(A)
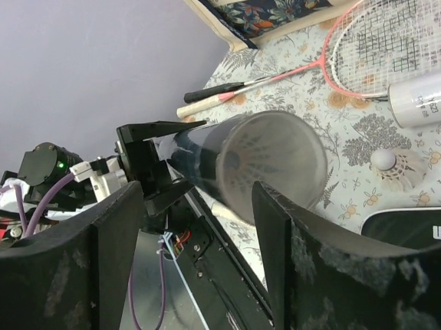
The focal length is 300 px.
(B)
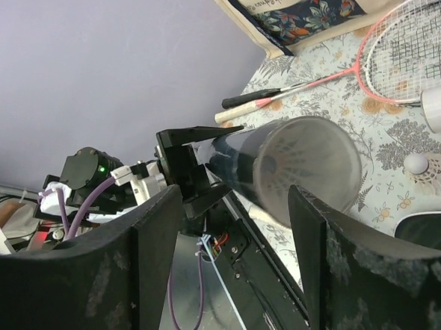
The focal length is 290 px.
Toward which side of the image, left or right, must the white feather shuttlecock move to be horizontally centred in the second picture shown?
left

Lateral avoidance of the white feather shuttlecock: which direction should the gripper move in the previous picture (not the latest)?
left

